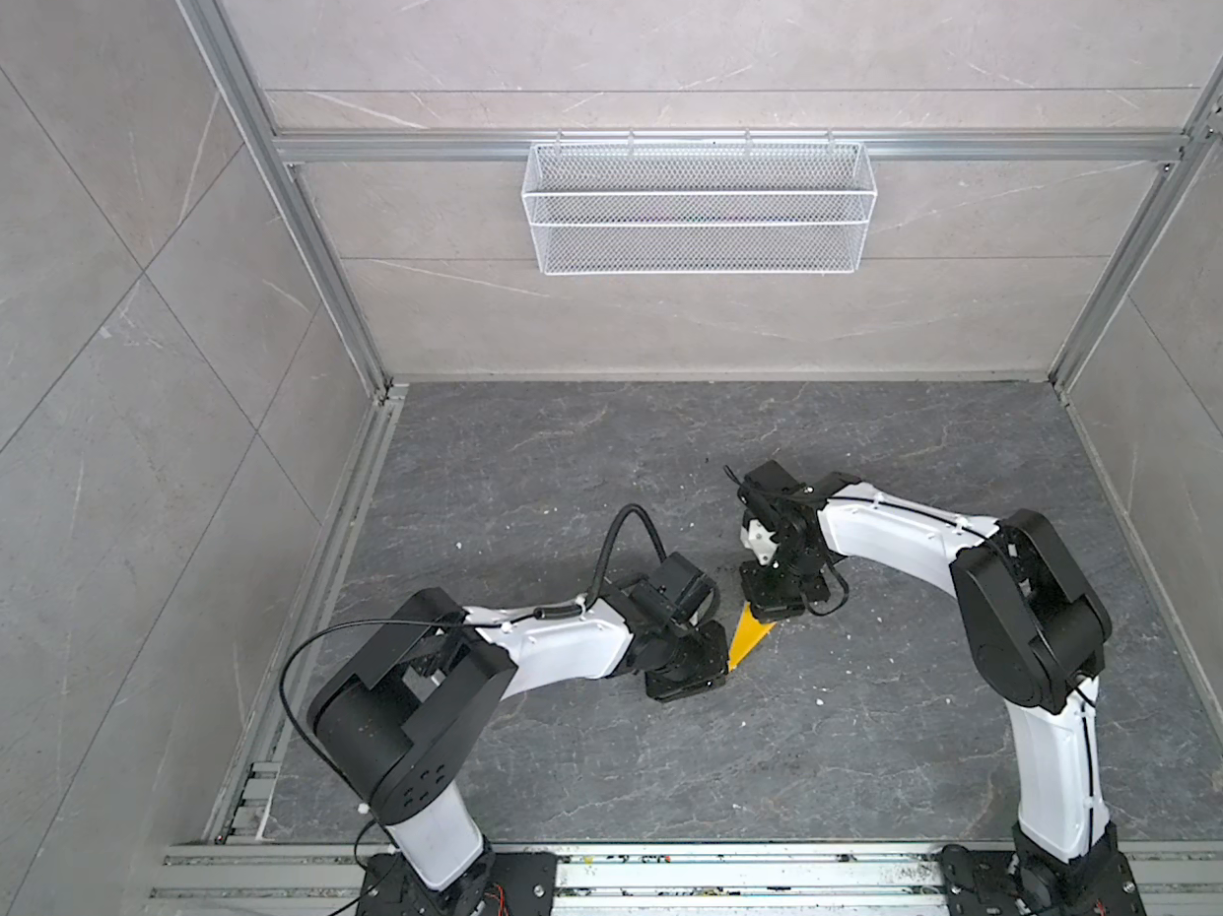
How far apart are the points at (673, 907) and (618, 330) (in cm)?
81.2
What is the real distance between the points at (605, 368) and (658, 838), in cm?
75.5
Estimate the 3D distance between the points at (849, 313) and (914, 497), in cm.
31.9
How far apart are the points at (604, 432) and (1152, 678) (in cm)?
82.8
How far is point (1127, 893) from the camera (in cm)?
74.6
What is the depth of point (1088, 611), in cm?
55.6
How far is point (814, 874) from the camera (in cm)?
76.6
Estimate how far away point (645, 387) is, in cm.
122.7
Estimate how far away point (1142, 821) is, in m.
0.799
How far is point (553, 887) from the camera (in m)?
0.752
